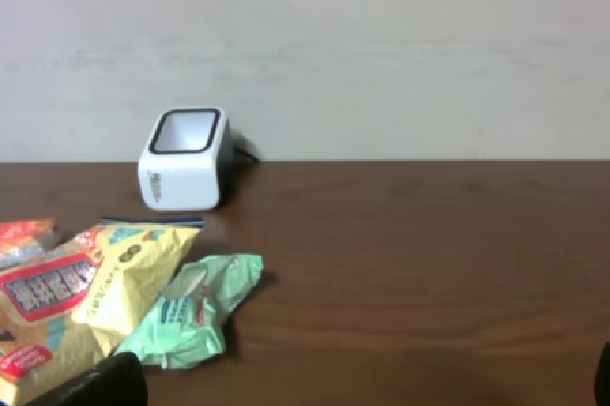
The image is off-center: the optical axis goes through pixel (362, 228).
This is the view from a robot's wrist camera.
Determine where the teal packet lies with respect to the gripper's fingertips, reporting x, y, z in cm with camera axes x right, y up, z backward.
Answer: (-12.2, -3.8, -19.7)
Tell me the x, y, z offset in cm from the gripper's fingertips to the white barcode scanner, along camera axes x right, y up, z backward.
Answer: (-19.2, 10.8, -38.5)
